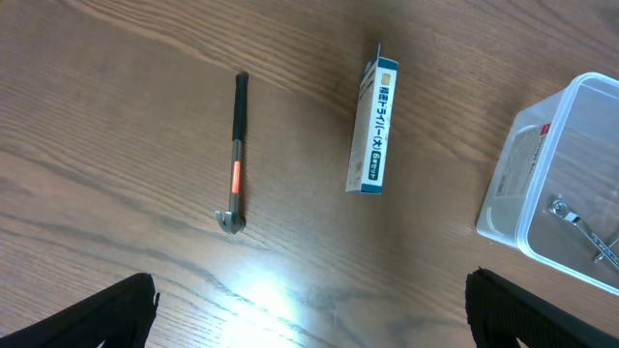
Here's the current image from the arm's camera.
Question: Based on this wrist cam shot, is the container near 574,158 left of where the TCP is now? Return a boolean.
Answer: false

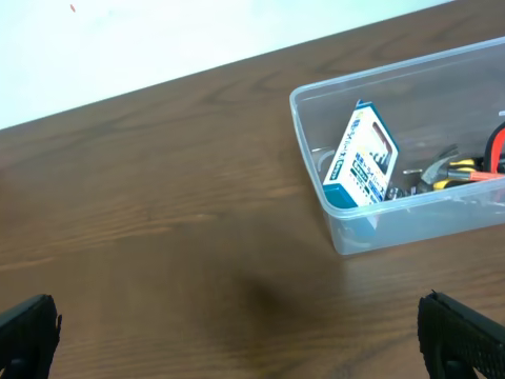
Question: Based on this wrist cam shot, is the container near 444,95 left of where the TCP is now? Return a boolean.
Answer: false

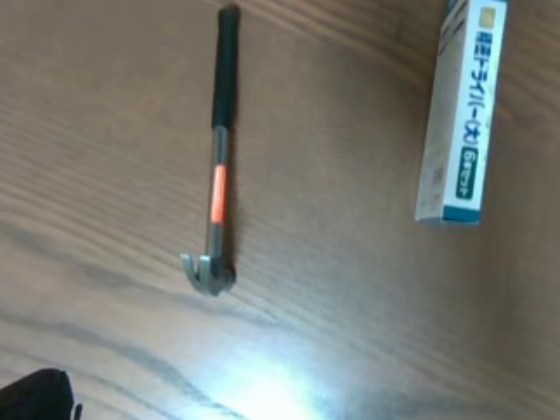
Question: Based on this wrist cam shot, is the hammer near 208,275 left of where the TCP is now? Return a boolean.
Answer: true

